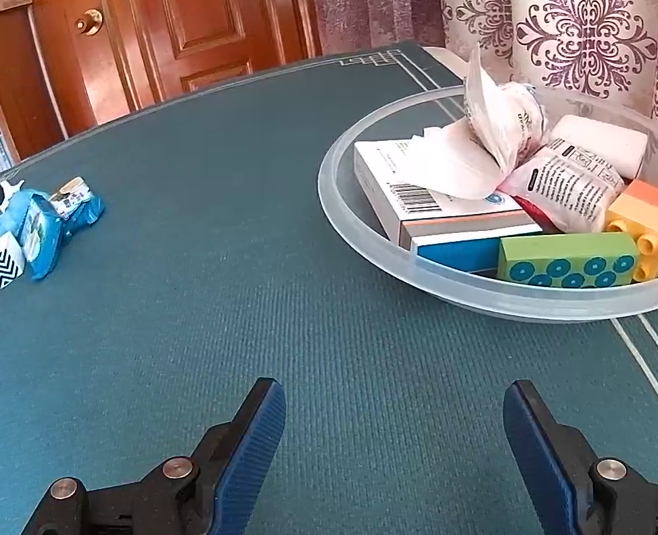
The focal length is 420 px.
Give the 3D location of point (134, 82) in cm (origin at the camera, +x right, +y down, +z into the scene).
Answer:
(-54.2, -49.1, 96.2)

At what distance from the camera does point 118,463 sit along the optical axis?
14.8 cm

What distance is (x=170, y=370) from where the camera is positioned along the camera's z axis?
0.598 ft

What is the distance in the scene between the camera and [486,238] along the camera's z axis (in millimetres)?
161

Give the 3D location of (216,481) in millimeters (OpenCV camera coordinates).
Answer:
(-24, 42, 74)

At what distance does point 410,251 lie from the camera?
15.1cm

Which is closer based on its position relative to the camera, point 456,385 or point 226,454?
point 226,454

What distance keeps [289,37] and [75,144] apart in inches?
25.19

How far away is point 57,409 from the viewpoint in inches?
6.93

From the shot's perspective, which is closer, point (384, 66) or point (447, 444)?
point (447, 444)

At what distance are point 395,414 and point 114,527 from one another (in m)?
0.105

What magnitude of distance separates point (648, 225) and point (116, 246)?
1.059 feet

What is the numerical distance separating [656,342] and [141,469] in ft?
0.730

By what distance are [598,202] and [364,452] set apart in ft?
0.484

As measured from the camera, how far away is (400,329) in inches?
6.81

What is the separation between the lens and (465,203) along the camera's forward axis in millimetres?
182

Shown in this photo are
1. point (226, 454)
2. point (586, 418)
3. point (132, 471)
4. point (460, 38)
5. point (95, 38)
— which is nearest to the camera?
point (226, 454)

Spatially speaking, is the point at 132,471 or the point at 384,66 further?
the point at 384,66

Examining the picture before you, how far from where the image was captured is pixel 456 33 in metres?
0.460

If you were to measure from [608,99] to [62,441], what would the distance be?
0.468 m

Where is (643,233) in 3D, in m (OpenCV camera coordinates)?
(0.133, -0.016, 0.141)

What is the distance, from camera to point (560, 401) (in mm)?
130

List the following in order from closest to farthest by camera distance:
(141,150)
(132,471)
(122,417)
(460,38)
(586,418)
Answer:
(586,418) → (132,471) → (122,417) → (141,150) → (460,38)
